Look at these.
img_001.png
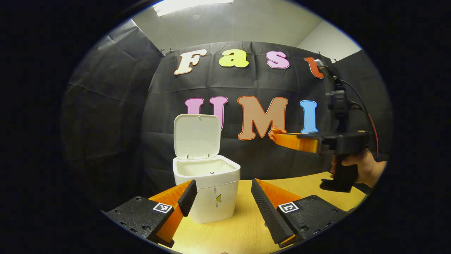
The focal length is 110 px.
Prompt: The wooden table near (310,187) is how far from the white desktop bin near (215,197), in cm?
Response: 62.1 cm

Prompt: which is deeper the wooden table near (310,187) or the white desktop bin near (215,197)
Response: the wooden table

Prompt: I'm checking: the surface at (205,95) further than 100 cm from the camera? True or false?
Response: false

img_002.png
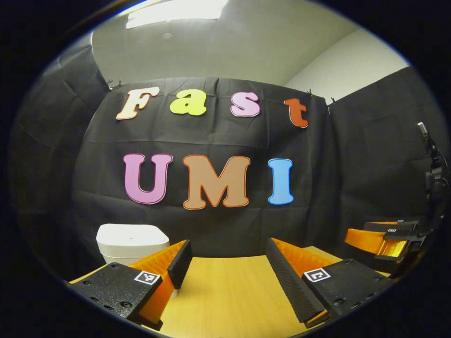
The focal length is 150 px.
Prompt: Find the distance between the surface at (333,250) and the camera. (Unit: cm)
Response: 52.3 cm

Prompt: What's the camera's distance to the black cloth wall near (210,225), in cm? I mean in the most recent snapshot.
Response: 69.2 cm

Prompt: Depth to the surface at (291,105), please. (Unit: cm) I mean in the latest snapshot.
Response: 77.4 cm

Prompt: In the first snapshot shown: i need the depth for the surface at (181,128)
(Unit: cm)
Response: 38.7 cm

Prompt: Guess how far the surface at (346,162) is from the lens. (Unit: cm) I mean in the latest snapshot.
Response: 53.2 cm

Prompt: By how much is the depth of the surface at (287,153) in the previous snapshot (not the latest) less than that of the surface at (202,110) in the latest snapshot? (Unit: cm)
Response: 14.0 cm

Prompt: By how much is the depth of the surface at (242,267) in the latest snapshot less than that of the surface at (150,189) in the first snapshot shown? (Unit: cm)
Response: 14.9 cm

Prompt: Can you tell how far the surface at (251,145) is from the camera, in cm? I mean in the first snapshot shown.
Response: 68.6 cm

